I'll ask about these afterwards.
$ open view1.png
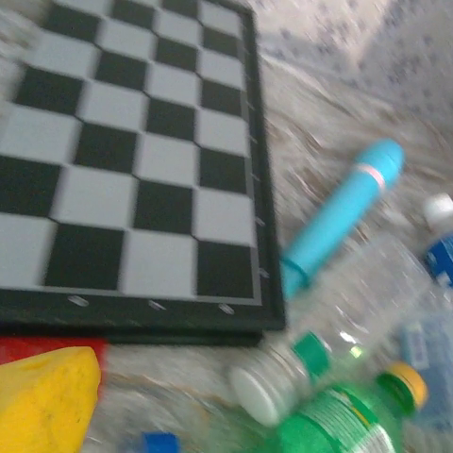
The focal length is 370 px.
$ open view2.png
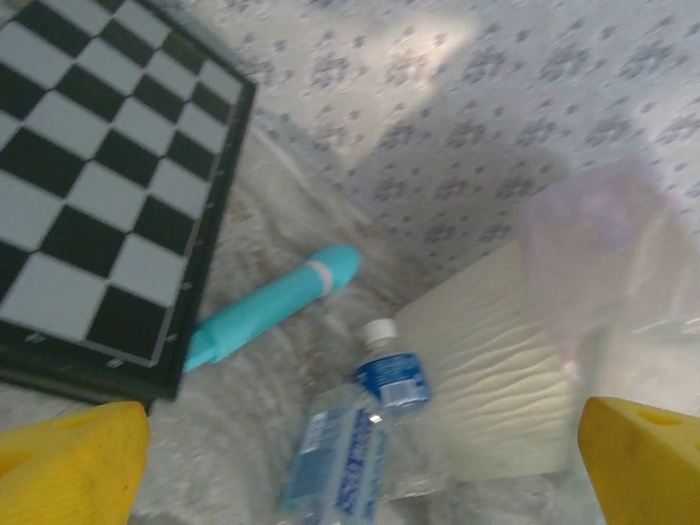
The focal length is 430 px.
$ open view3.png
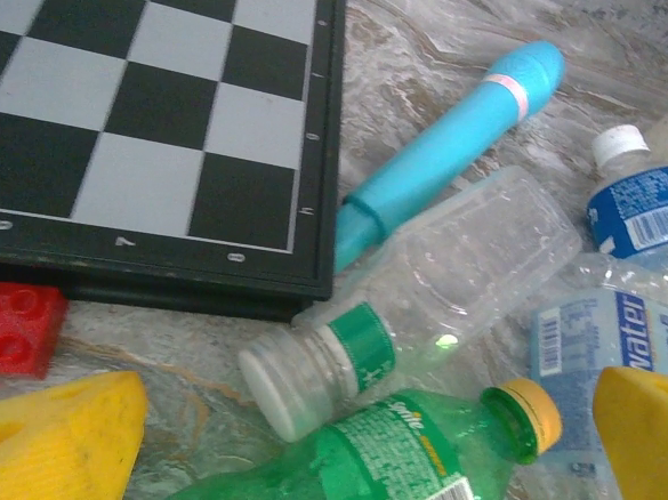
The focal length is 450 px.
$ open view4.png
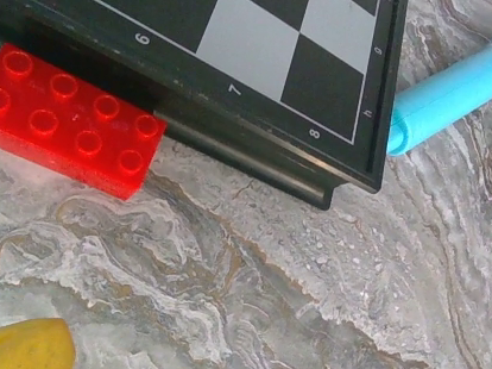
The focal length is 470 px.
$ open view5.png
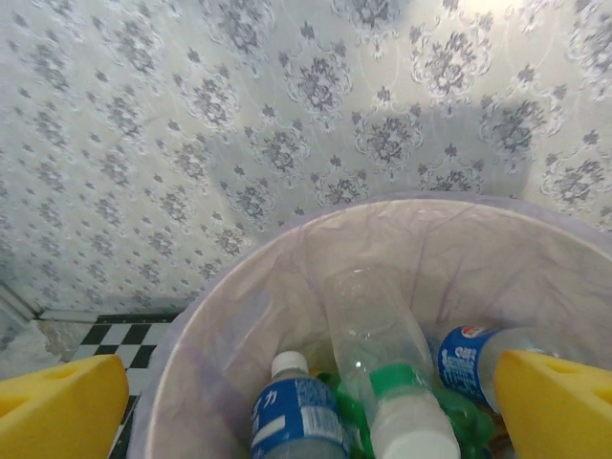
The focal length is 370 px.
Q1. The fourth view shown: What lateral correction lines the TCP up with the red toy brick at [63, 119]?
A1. left: 86 mm

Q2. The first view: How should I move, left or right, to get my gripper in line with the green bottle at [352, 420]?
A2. right

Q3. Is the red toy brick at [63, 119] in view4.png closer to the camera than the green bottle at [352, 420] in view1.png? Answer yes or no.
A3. yes

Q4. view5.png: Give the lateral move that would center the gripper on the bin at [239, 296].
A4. left: 48 mm

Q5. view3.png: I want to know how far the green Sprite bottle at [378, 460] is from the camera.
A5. 141 mm

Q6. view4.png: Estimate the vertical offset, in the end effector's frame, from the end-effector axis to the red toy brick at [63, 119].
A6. up: 15 mm

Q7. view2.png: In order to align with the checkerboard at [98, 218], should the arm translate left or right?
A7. left

